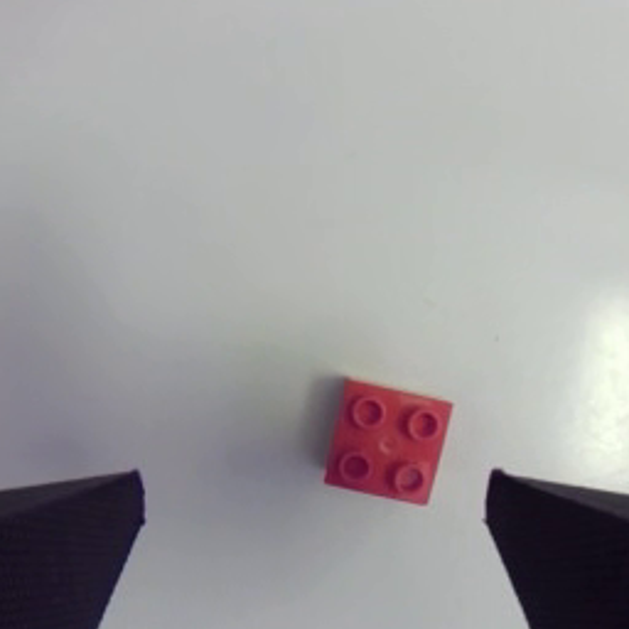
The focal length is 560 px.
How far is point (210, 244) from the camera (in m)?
0.181
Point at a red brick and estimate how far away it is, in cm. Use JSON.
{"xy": [384, 441], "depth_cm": 15.9}
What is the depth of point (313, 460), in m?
0.178
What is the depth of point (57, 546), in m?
0.072
